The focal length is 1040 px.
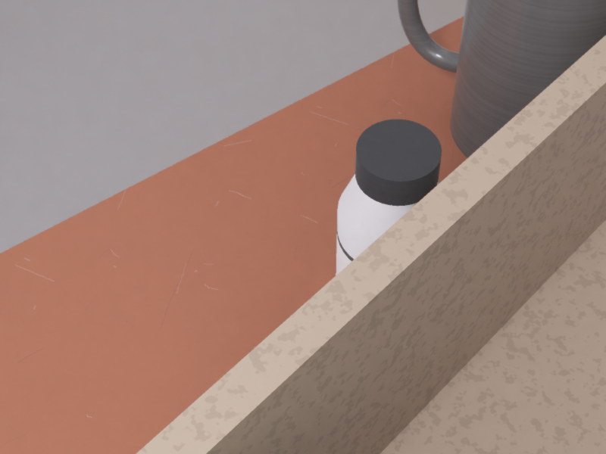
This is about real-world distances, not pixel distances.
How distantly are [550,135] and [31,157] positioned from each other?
3.861 feet

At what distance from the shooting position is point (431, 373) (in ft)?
1.317

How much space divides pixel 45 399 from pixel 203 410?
0.161 m

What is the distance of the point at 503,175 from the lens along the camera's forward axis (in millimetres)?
342

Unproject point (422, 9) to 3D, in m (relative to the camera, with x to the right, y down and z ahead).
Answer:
(0.186, -0.339, 1.625)

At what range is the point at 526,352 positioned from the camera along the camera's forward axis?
43.6 cm

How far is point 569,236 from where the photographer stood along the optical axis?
17.60 inches

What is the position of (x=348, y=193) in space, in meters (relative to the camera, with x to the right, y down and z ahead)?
(0.017, -0.012, 0.384)

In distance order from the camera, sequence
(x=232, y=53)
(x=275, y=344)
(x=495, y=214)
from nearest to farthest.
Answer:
(x=275, y=344), (x=495, y=214), (x=232, y=53)

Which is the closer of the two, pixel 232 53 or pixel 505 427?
pixel 505 427

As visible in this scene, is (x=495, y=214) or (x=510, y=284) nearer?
(x=495, y=214)

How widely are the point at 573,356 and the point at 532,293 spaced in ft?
0.111

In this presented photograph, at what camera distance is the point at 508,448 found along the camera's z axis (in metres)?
0.409

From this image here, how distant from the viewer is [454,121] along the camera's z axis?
1.679 feet

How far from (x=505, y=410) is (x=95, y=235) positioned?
0.201m

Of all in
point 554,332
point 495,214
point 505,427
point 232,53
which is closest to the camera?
point 495,214

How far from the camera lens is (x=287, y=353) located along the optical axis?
0.300 metres

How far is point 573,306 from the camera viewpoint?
450 mm

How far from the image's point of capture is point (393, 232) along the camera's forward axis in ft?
1.075

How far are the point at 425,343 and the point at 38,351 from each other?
17.1 centimetres

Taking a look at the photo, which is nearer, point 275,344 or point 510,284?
point 275,344

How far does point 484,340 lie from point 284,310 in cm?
8.7

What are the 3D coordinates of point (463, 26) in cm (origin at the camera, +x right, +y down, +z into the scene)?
(7.3, -9.1, 47.2)
